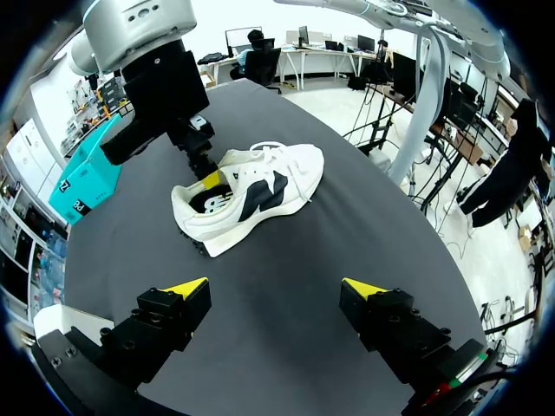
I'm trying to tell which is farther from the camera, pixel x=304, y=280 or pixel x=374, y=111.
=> Looks like pixel x=374, y=111.
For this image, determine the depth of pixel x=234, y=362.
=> Maybe 18.9 centimeters.
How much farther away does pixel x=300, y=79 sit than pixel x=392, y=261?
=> Pixel x=300, y=79 is farther by 237.3 centimeters.
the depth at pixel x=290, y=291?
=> It's roughly 24.8 centimeters from the lens.
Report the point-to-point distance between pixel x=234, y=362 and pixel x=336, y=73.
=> ~461.5 centimeters
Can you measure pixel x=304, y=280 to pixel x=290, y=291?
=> Just about 2.7 centimeters.
